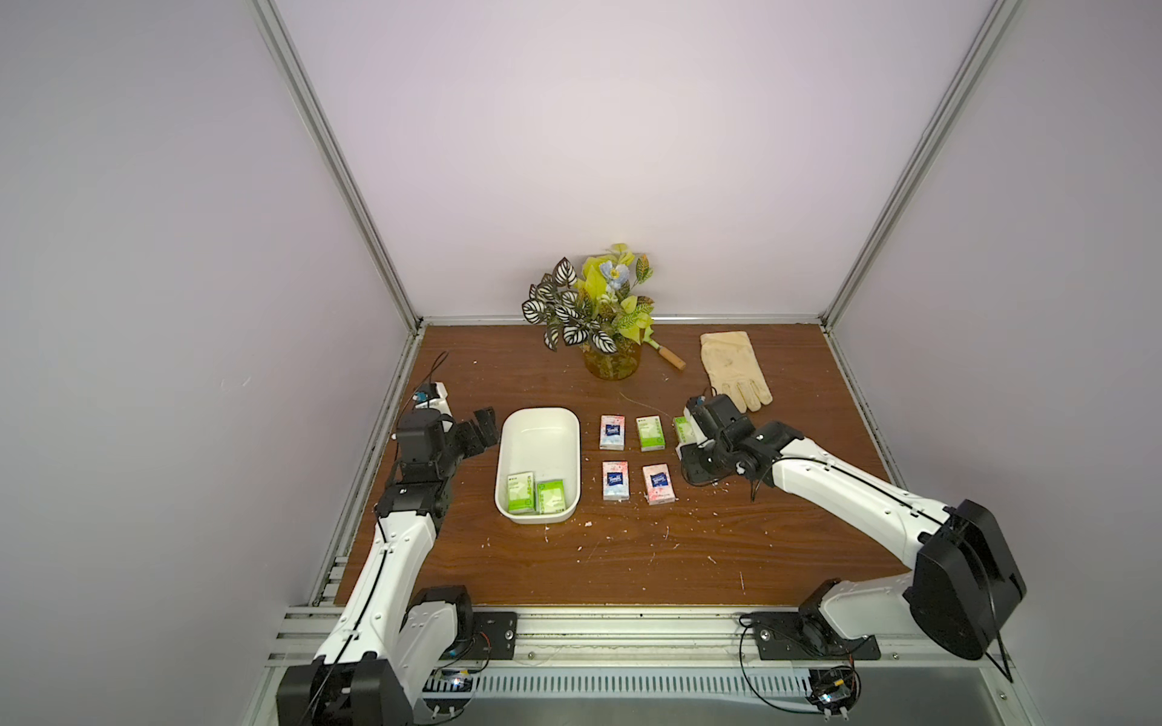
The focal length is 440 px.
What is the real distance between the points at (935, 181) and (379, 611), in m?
1.21
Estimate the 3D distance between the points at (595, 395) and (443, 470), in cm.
49.8
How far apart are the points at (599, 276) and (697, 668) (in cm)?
75.2
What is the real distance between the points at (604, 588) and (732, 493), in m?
0.32
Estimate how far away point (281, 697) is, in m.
0.38
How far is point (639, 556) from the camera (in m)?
0.84
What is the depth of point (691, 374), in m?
1.12
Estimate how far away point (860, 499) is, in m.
0.49
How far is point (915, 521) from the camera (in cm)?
44.8
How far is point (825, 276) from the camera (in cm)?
116.1
